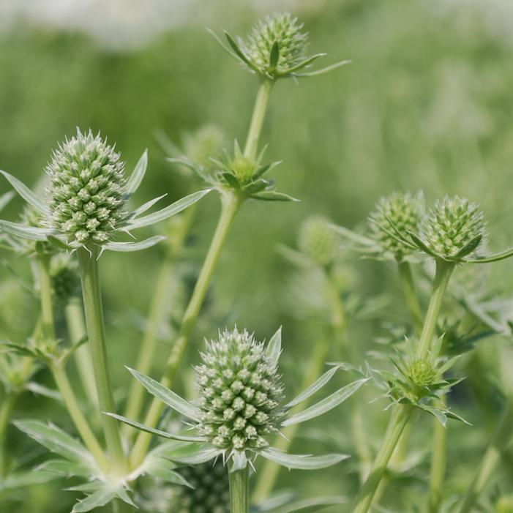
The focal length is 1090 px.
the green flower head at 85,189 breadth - 1.5 centimetres.
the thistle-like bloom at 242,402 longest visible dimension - 4.5 centimetres.
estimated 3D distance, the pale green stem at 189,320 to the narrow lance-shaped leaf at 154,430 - 3.2 centimetres.
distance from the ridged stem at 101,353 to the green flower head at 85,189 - 3.1 centimetres.
